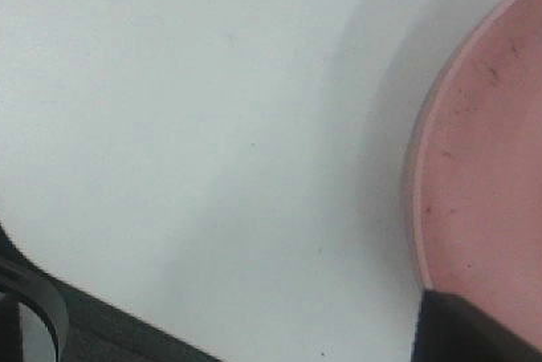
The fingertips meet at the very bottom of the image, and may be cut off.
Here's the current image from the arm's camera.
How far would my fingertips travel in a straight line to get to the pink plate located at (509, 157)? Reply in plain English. Straight-line range from the fingertips to the pink plate located at (509, 157): 20 centimetres.
